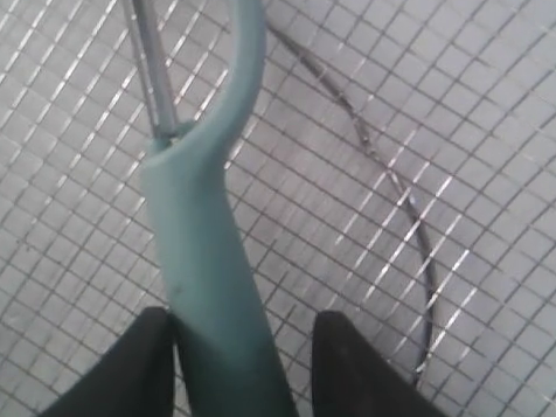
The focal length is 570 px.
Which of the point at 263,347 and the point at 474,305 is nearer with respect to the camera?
the point at 263,347

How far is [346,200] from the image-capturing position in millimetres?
142

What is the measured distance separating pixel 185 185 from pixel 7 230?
0.210ft

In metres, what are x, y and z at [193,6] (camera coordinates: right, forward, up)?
(-0.021, 0.139, 0.049)

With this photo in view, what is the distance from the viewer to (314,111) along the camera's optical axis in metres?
0.141

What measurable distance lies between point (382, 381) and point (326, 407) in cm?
1.6

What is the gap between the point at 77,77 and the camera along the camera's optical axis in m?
0.139

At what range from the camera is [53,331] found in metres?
0.139

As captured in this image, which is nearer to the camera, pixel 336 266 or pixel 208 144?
pixel 208 144

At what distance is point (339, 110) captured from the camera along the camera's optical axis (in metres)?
0.141

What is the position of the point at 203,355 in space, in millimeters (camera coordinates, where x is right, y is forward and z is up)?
(-13, 102, -26)

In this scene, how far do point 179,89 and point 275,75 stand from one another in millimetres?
24

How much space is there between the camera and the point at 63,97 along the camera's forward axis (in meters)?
0.139

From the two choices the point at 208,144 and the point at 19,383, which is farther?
the point at 19,383

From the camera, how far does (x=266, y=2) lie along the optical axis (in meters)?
0.139

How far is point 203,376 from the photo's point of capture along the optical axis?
0.337 ft

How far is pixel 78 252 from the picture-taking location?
13.9cm

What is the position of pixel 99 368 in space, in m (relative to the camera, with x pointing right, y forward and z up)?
(-0.028, 0.089, -0.025)

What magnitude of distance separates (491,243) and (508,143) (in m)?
0.024

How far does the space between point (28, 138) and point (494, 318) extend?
0.396 feet

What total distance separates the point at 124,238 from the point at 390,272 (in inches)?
2.58
